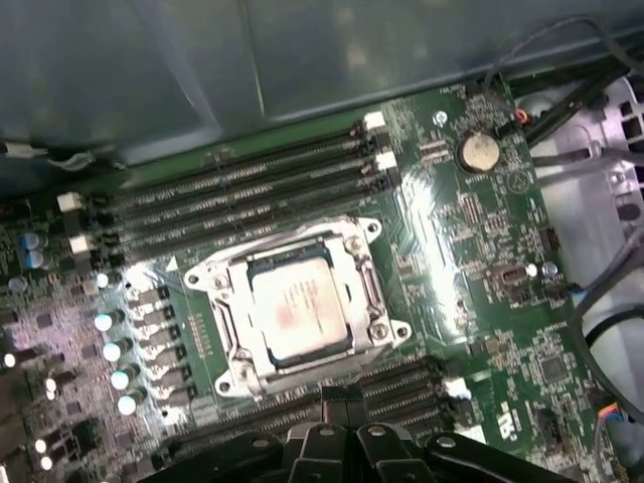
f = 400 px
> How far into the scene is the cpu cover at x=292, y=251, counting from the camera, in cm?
20 cm
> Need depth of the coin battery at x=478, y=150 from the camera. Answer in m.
0.21 m
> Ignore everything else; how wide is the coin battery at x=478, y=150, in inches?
1 in
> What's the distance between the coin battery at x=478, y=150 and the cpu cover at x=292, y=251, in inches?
4 in
